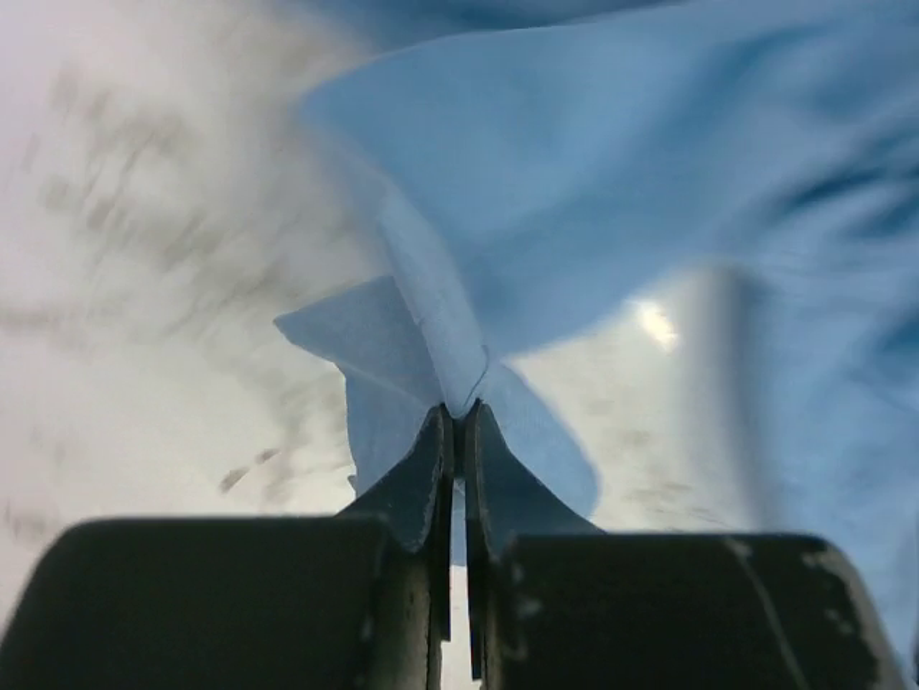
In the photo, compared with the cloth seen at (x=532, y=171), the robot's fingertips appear lower.
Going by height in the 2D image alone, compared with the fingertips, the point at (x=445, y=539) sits lower.
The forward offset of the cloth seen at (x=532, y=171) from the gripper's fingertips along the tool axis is 14 cm.
